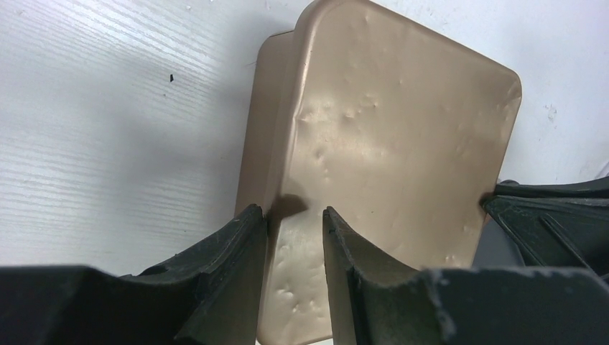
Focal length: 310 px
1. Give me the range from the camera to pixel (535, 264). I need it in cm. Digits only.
22.0
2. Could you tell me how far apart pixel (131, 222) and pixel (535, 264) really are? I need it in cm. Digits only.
27.7
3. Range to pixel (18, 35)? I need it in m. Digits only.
0.146
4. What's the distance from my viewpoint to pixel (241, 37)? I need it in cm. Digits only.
19.5
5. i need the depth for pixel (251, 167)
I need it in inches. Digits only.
7.6
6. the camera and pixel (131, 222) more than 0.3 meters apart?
no
